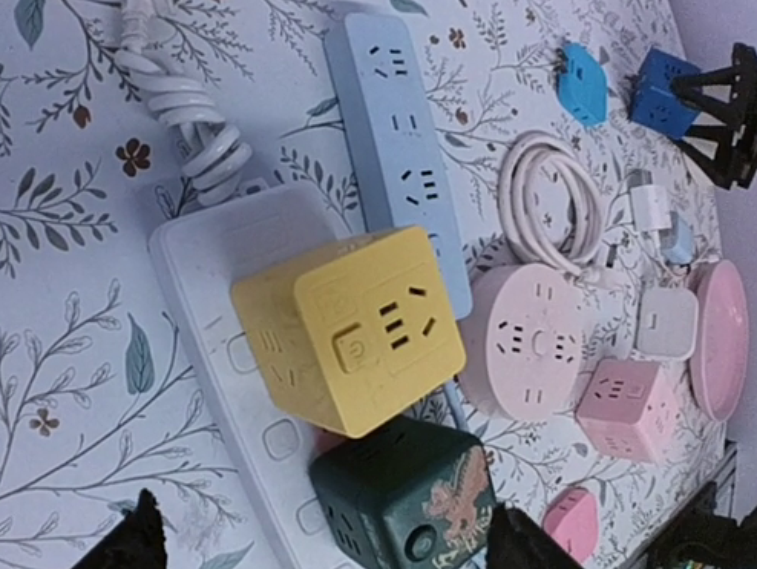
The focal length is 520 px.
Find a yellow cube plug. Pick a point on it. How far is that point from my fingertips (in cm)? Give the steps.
Where the fingertips would meet: at (327, 537), depth ≈ 9.4 cm
Yellow cube plug: at (351, 328), depth ≈ 16.9 cm
Ahead = object depth − fingertip depth = 16.9 − 9.4 = 7.5 cm
Right of the fingertips ≈ 0.8 cm
Down from the fingertips ≈ -3.4 cm
Straight-line distance = √(ahead² + right² + down²) = √(7.5² + 0.8² + (-3.4)²) = 8.3 cm
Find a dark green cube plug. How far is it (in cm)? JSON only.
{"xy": [406, 490], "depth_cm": 17.8}
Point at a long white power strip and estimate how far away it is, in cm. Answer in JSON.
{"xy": [204, 249], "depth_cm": 20.6}
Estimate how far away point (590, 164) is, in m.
0.401
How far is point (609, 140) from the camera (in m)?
0.423
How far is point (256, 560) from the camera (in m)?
0.237
